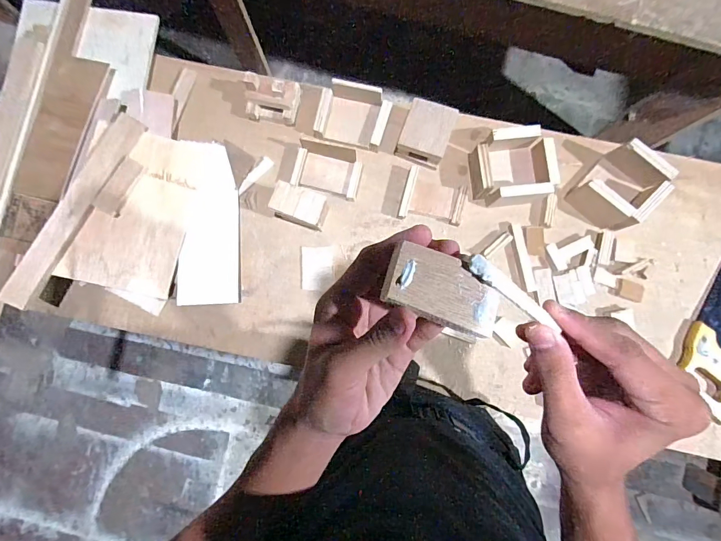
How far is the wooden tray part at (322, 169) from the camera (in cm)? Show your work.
Endpoints: (295, 160), (361, 176)
Real span: about 12.1 cm
Span in pixels = sqrt((361 - 295)^2 + (176 - 160)^2) = 68 px
Focal length: about 380 px
Depth = focal length * real span / span in pixels = 380 * 12.1 / 68 = 67.6 cm
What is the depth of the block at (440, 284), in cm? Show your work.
Endpoints: (387, 270), (497, 309)
Real span: about 6.7 cm
Span in pixels = sqrt((497 - 387)^2 + (309 - 270)^2) = 117 px
Depth = focal length * real span / span in pixels = 380 * 6.7 / 117 = 21.8 cm
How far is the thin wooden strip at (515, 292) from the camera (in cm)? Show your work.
Endpoints: (467, 256), (560, 332)
Real span: about 7.0 cm
Span in pixels = sqrt((560 - 467)^2 + (332 - 256)^2) = 120 px
Depth = focal length * real span / span in pixels = 380 * 7.0 / 120 = 22.2 cm
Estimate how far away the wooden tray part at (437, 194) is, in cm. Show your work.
Endpoints: (403, 190), (464, 206)
Real span: about 11.6 cm
Span in pixels = sqrt((464 - 403)^2 + (206 - 190)^2) = 63 px
Depth = focal length * real span / span in pixels = 380 * 11.6 / 63 = 70.0 cm
